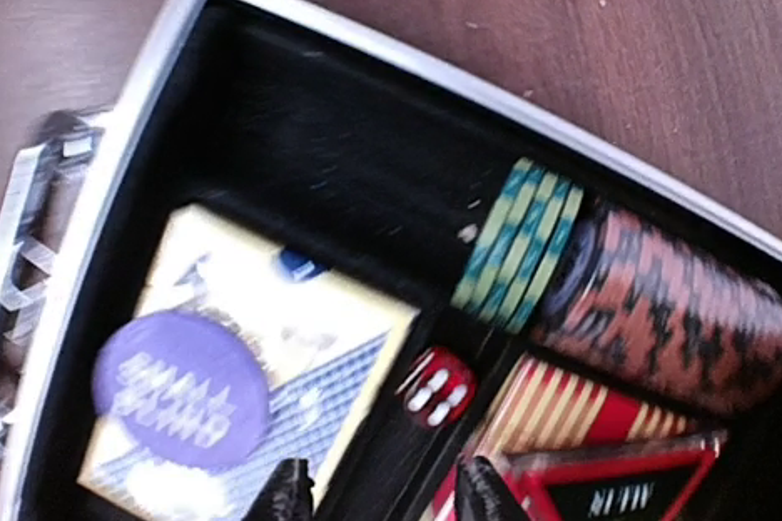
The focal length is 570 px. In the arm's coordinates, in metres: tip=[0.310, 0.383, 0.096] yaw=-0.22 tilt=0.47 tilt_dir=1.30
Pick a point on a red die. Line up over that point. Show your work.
Red die: at (440, 384)
Spot straight below the gripper: (380, 404)
Offset right in the image ≈ 0.016 m
Offset up in the image ≈ 0.003 m
Image right, in the arm's axes = (cos(yaw), sin(yaw)) = (cos(-0.22), sin(-0.22)) = (0.976, -0.218)
Image up, in the arm's axes = (-sin(yaw), cos(yaw)) = (0.218, 0.976)
Move = offset right × image right + offset up × image up = 0.016 × (0.976, -0.218) + 0.003 × (0.218, 0.976) = (0.016, -0.001) m
Goal = tip + move = (0.310, 0.383) + (0.016, -0.001) = (0.326, 0.382) m
Length of the move = √(0.016² + (-0.001)²) = 0.016 m
Lined up to begin with (within 0.02 m)? 0.016 < 0.02, so yes
